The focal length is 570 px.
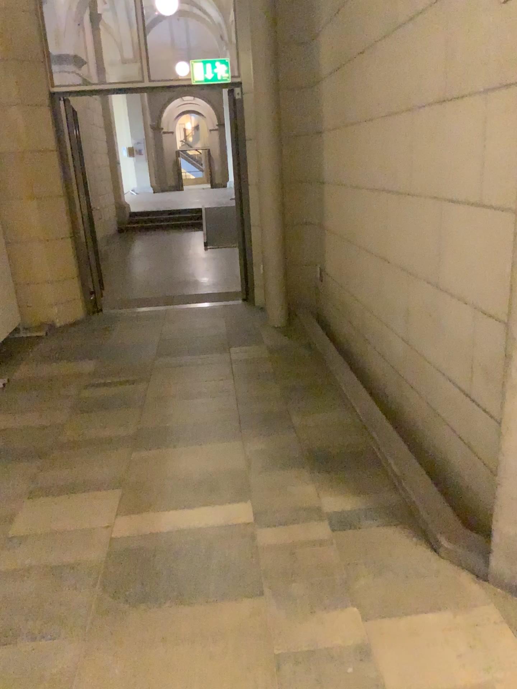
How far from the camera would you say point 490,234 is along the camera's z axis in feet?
6.90

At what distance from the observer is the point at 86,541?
2342mm

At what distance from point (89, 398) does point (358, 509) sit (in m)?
2.06

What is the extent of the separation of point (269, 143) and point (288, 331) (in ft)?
5.22

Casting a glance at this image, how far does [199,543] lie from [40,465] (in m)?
1.13

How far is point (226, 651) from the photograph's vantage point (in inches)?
69.7

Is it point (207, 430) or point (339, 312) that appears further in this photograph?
point (339, 312)

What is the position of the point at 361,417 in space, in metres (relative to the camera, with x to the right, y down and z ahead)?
(0.59, 0.46, 3.29)

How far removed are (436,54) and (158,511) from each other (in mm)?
2303

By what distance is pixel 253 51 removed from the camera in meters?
4.59

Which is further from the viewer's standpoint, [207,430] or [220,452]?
[207,430]

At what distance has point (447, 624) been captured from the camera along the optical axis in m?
1.83

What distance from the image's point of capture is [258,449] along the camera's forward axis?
9.92 feet

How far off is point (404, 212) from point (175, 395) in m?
1.84

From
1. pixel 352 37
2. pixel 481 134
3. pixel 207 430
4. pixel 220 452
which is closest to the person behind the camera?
pixel 481 134

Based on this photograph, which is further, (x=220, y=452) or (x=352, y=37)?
(x=352, y=37)

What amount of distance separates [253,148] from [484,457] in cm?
337

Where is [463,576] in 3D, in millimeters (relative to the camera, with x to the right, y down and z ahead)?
(728, 846, 2023)

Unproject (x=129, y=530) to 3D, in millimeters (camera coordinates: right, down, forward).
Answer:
(-537, 810, 2396)

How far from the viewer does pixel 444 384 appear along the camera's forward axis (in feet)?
8.72

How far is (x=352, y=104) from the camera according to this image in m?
3.71

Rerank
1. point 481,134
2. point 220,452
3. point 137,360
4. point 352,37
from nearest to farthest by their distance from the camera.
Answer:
point 481,134 → point 220,452 → point 352,37 → point 137,360

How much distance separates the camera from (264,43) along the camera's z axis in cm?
459
